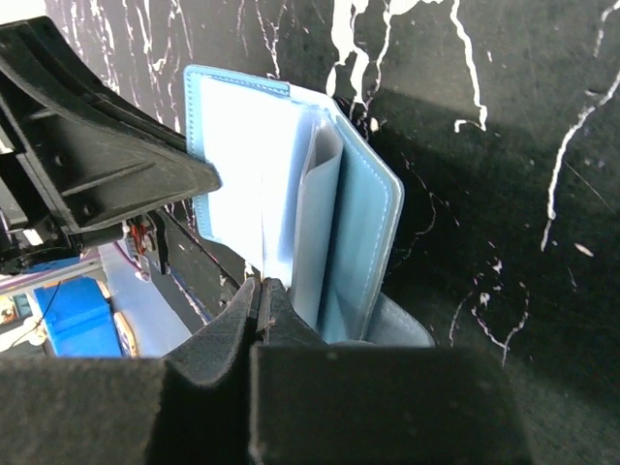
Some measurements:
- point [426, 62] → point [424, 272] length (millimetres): 74
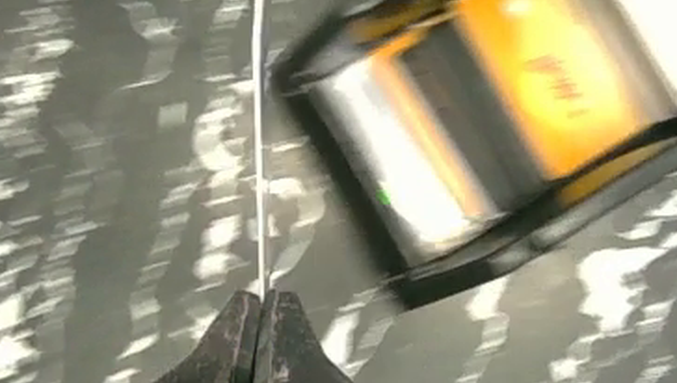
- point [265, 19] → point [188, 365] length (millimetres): 302
